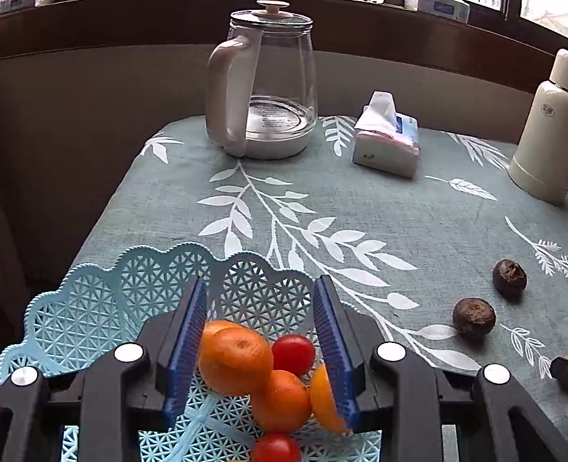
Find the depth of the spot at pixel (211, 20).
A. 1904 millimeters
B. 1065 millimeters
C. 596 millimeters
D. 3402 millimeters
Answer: C.
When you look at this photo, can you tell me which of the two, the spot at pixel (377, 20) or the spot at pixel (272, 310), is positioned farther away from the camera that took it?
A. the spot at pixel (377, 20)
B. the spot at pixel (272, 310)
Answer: A.
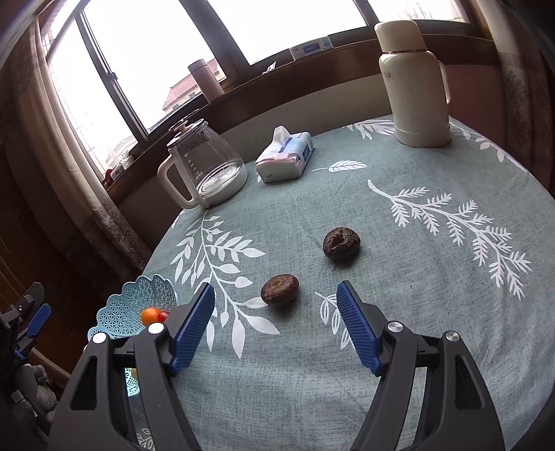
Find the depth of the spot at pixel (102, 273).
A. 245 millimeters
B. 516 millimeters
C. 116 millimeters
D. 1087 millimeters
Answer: D.
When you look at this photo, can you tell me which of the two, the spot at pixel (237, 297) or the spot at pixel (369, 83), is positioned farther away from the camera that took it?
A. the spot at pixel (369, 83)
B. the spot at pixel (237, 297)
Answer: A.
